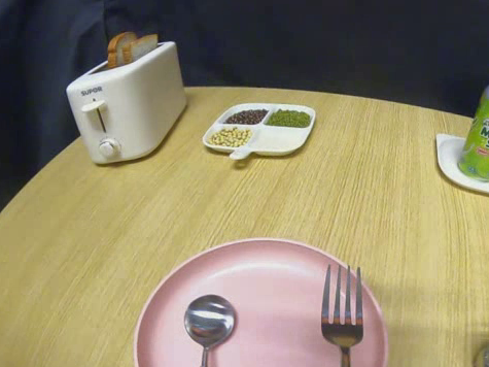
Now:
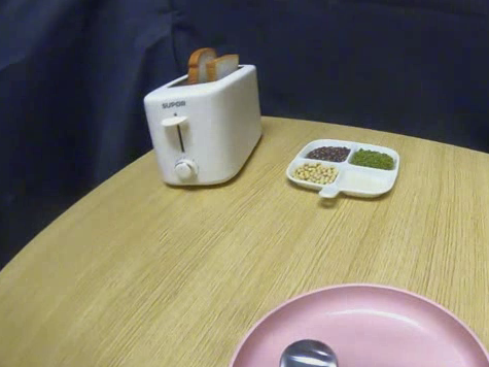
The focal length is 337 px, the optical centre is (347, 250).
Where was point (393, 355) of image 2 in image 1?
[289, 306]
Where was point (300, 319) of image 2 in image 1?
[202, 275]
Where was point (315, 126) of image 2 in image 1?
[238, 91]
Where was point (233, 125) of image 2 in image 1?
[151, 102]
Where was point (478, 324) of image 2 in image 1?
[378, 273]
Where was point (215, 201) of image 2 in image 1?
[138, 174]
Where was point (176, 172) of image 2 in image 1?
[101, 151]
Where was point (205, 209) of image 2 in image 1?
[128, 183]
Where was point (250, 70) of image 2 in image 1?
[169, 47]
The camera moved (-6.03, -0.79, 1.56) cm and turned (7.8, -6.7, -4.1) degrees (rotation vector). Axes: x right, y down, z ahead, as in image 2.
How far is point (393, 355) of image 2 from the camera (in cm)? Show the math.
Same point in image 1: (289, 306)
Lens distortion: too large to triangulate
Depth by eye ≈ 26.3 cm
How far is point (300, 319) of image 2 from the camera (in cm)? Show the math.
Same point in image 1: (202, 275)
Lens distortion: too large to triangulate
Depth by eye ≈ 27.7 cm
